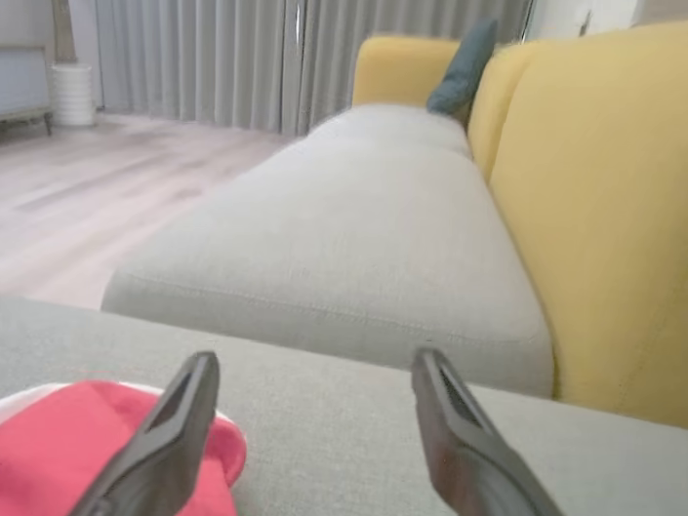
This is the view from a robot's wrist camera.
Q: Tell me the distance between the camera and the red garment at (5, 511). In metres, please. Return JSON.
A: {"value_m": 0.13}
Q: How distant is pixel (617, 476) from the red garment at (5, 511) in metres? Return JSON.
A: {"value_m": 0.32}
Q: Find the real distance, not the image one, between pixel (161, 27) and pixel (615, 94). In metres, please. Return JSON.
A: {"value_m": 3.79}
Q: Can you estimate how far pixel (439, 0) is from pixel (6, 117) in metres? Return JSON.
A: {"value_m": 2.75}
Q: Which is closer to the camera if you compare pixel (6, 117) and pixel (507, 292)? Return JSON.
A: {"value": "pixel (507, 292)"}
